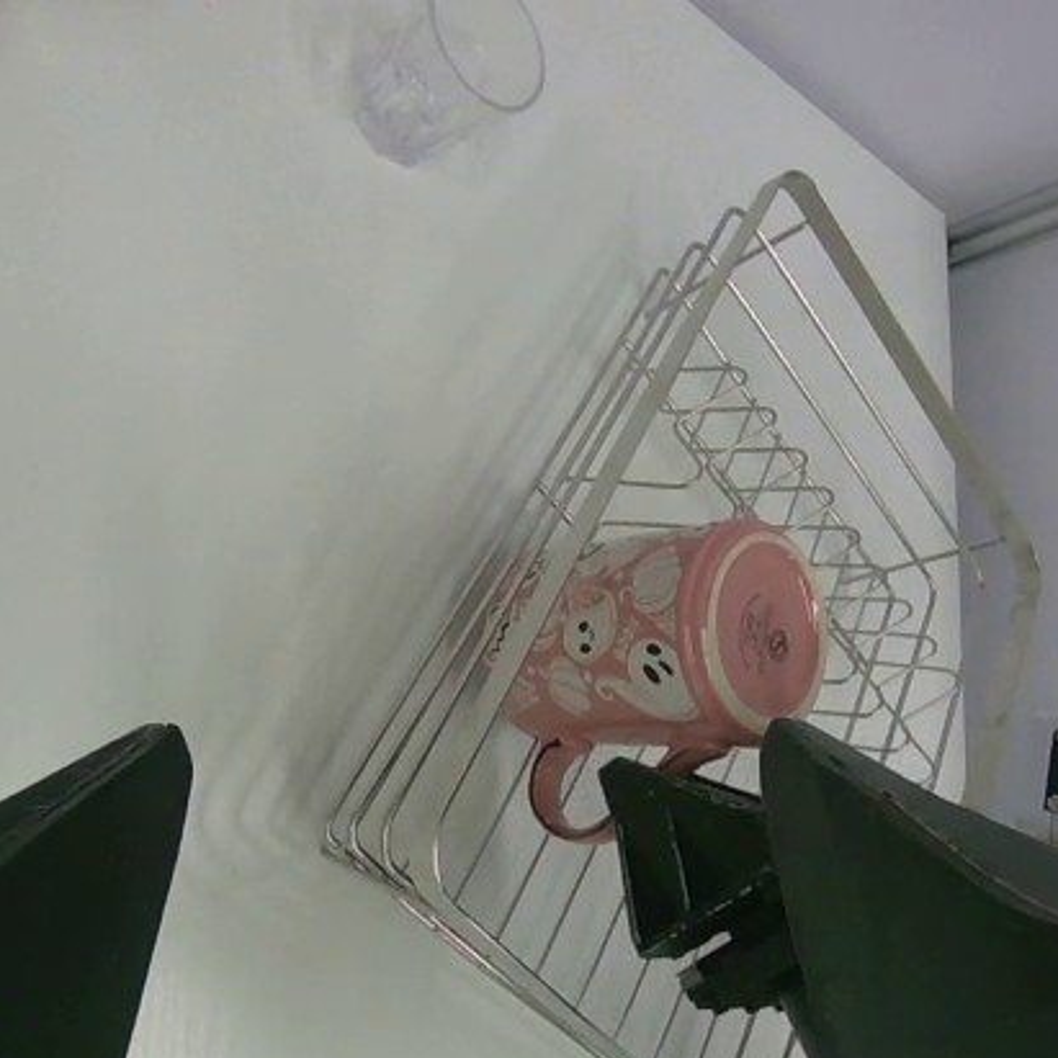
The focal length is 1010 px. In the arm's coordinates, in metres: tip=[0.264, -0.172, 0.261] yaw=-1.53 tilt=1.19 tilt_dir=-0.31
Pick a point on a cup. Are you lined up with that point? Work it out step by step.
Cup: at (459, 65)
Going straight down, the gripper lands at: (1, 787)
Gap right in the picture ≈ 0.143 m
Gap up in the picture ≈ 0.309 m
Picture right, in the arm's axes = (cos(yaw), sin(yaw)) = (cos(-1.53), sin(-1.53)) = (0.041, -0.999)
Picture up, in the arm's axes = (-sin(yaw), cos(yaw)) = (0.999, 0.041)
Move = gap right * picture right + gap up * picture up = 0.143 * (0.041, -0.999) + 0.309 * (0.999, 0.041) = (0.315, -0.130) m
New position = tip + move = (0.264, -0.172) + (0.315, -0.130) = (0.579, -0.302) m
Length of the move = sqrt(0.315^2 + (-0.130)^2) = 0.341 m
Lined up (within 0.02 m)? 0.341 >= 0.02, so no
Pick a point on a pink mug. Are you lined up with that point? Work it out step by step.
Pink mug: at (683, 642)
Going straight down, the gripper lands at: (1, 787)
Gap right in the picture ≈ 0.190 m
Gap up in the picture ≈ 0.051 m
Picture right, in the arm's axes = (cos(yaw), sin(yaw)) = (cos(-1.53), sin(-1.53)) = (0.041, -0.999)
Picture up, in the arm's axes = (-sin(yaw), cos(yaw)) = (0.999, 0.041)
Move = gap right * picture right + gap up * picture up = 0.190 * (0.041, -0.999) + 0.051 * (0.999, 0.041) = (0.059, -0.188) m
New position = tip + move = (0.264, -0.172) + (0.059, -0.188) = (0.323, -0.360) m
Length of the move = sqrt(0.059^2 + (-0.188)^2) = 0.197 m
Lined up (within 0.02 m)? 0.197 >= 0.02, so no
